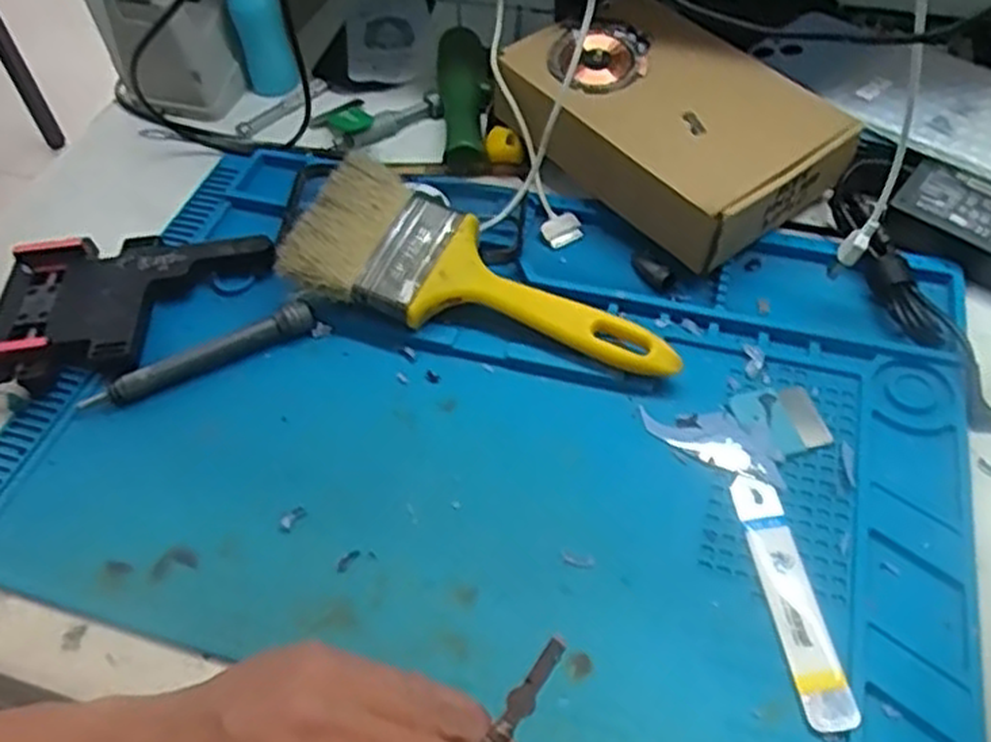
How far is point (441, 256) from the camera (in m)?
0.432
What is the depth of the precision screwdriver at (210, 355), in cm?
44.7
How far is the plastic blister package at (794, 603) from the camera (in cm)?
35.7
